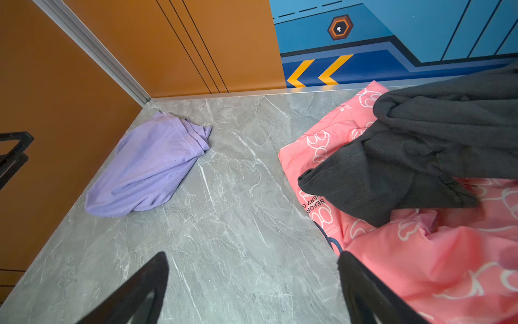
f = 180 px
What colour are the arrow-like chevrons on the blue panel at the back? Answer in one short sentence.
The chevrons are yellow.

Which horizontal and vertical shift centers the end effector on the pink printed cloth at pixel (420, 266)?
14 cm right, 5 cm down

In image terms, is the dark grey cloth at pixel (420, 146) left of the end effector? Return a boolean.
false

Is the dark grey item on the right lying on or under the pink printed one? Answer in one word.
On

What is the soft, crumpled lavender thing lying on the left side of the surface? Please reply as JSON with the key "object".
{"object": "cloth"}

